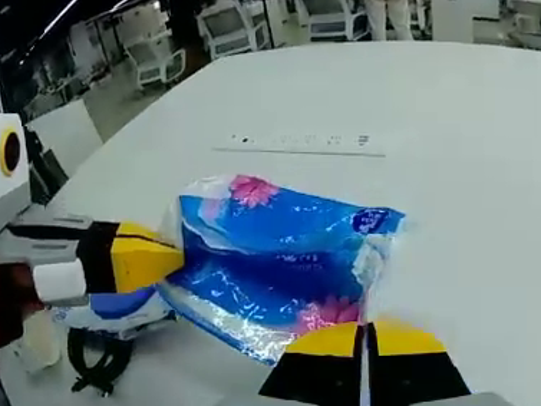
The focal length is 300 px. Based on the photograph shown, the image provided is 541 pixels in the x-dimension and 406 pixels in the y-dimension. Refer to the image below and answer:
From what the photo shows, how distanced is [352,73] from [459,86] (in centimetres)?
24.8

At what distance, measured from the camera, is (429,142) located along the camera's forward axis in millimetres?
366

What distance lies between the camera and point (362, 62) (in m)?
0.669

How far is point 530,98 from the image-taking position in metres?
0.379

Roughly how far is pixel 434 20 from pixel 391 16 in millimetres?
699

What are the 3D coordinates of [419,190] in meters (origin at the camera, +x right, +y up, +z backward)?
(0.166, 0.014, -0.310)

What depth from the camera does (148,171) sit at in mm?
541

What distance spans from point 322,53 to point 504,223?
73.9 cm

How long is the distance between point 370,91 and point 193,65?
3.026 meters

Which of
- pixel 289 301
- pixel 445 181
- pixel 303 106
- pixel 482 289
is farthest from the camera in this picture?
pixel 303 106

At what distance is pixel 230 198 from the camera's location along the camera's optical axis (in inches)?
7.81

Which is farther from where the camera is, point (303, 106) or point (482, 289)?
point (303, 106)

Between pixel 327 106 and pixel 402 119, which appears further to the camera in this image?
pixel 327 106

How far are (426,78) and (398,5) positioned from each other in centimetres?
186.0

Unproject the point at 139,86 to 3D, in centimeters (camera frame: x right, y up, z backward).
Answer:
(-159.6, 126.3, -310.3)

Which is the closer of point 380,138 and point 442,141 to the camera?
point 442,141

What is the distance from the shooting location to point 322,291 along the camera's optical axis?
146 millimetres

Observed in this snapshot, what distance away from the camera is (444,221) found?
0.268 metres

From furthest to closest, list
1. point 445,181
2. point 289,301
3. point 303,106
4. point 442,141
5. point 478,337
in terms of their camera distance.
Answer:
1. point 303,106
2. point 442,141
3. point 445,181
4. point 478,337
5. point 289,301

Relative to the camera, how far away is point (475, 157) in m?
0.318

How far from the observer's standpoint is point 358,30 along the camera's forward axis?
2304mm

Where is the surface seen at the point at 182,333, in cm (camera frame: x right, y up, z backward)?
(-9.3, -12.6, -27.1)

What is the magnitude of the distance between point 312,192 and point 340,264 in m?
0.224
